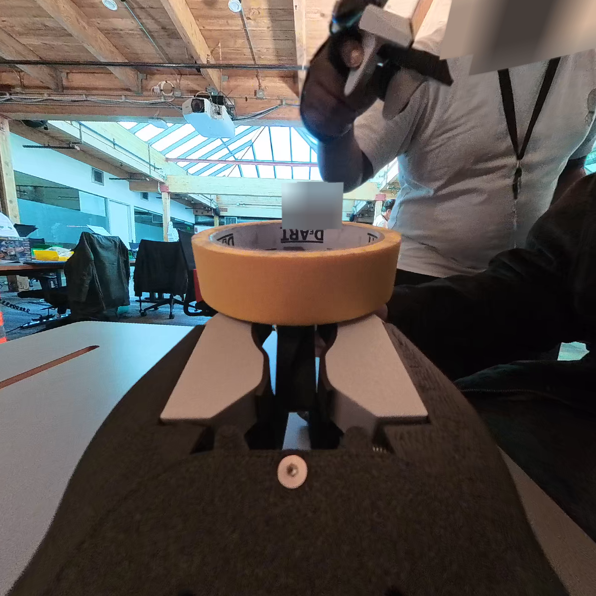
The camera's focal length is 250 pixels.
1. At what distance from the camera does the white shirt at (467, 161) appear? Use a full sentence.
The estimated depth of the white shirt at (467, 161) from the camera is 52 cm.
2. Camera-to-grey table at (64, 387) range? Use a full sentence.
Looking through the camera, the grey table at (64, 387) is about 33 cm away.
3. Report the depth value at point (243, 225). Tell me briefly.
The range from the camera to point (243, 225) is 14 cm.
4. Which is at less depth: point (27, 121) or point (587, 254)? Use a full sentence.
Checking point (27, 121) against point (587, 254), the one with less depth is point (587, 254).
